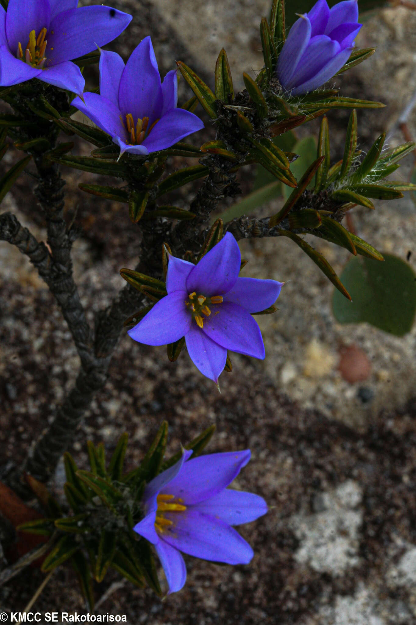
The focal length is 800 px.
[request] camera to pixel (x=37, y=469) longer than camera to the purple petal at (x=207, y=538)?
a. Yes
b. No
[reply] a.
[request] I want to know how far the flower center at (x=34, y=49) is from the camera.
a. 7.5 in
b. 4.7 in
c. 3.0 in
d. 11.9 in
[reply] a.
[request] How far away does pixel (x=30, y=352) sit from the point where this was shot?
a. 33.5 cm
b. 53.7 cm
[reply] a.
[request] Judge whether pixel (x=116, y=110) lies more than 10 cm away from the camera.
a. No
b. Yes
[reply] b.
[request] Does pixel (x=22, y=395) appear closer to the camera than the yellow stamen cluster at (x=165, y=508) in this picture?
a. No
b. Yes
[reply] a.
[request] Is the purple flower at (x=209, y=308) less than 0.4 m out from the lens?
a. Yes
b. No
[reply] a.
